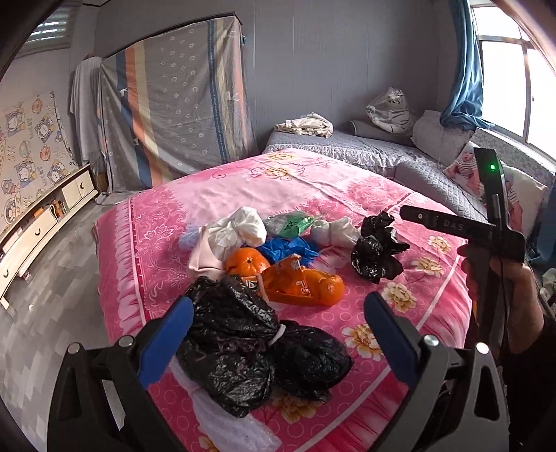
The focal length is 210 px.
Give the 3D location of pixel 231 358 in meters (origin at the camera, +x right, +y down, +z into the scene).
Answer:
(-0.032, 0.085, 0.129)

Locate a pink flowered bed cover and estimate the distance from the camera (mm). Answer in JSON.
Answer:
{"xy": [313, 188], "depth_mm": 503}

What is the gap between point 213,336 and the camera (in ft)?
0.457

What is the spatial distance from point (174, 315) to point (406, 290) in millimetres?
270

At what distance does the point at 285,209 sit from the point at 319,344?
30.9 cm

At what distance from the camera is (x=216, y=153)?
1.769 m

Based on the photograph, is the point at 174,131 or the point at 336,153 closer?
the point at 336,153

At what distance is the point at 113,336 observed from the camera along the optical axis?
0.645ft

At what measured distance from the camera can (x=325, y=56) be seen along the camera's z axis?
62.67 inches

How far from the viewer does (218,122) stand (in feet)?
5.268

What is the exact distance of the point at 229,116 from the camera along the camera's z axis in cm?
157.9

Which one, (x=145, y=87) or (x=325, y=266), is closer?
(x=325, y=266)

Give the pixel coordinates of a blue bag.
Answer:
(288, 250)

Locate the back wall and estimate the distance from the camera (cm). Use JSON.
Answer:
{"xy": [284, 69], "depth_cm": 170.6}

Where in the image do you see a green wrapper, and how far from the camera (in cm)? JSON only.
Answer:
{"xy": [295, 224], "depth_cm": 30.3}

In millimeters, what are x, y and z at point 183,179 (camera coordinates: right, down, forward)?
(-283, -168, 579)

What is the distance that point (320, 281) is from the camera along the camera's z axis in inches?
9.05

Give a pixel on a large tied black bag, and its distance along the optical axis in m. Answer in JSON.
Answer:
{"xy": [243, 348], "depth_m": 0.141}

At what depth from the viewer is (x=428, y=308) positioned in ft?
0.690

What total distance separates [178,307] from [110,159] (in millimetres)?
2569

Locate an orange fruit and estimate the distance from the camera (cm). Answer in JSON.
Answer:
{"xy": [247, 263], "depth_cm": 24.4}

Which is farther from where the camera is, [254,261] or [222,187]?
[222,187]

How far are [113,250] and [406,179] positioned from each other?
1501 millimetres
